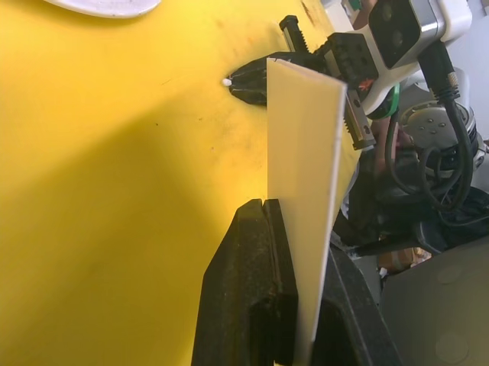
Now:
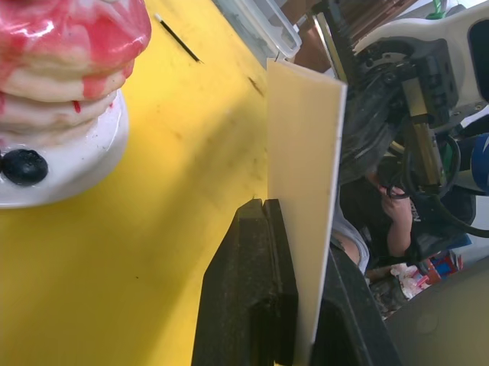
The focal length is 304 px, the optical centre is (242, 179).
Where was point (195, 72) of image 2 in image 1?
out of view
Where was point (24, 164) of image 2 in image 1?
out of view
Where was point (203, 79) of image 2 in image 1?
out of view
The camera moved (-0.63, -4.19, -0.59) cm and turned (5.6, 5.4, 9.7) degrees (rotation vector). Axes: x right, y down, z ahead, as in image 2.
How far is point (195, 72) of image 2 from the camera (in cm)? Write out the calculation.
In image 1: out of view, so can't triangulate
Depth by eye ≈ 25.5 cm
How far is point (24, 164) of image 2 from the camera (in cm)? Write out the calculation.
In image 1: out of view, so can't triangulate
Depth by eye ≈ 10.0 cm
